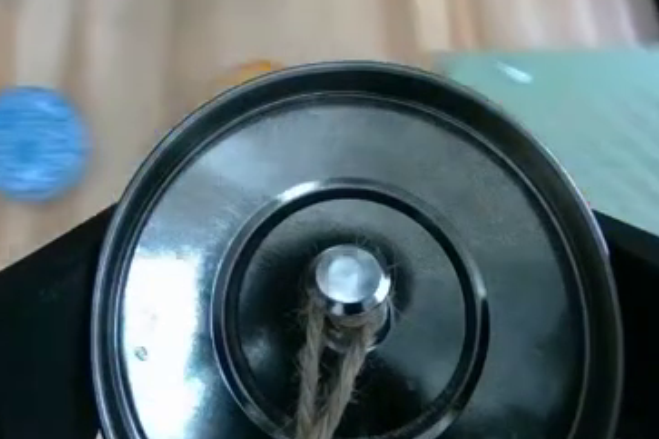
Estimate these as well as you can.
Prompt: Is the silvery metal holder near [351, 285] inside 2 in of the manipulator's finger tips? True or false?
Response: true

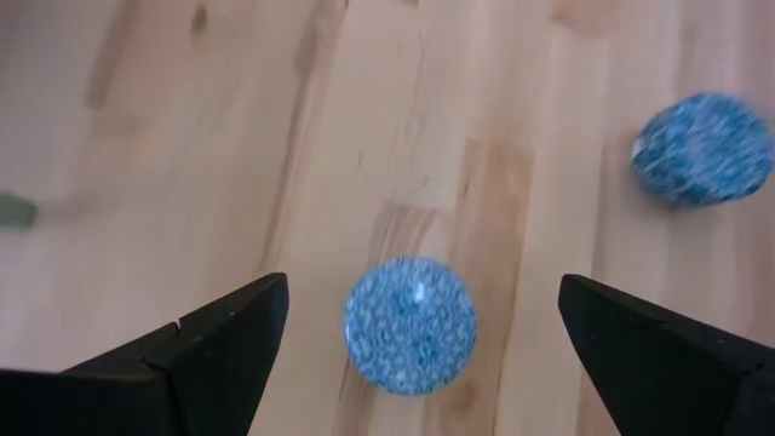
Prompt: Is the holder near [411, 326] inside 1.8 in of the manipulator's finger tips? True or false?
Response: false

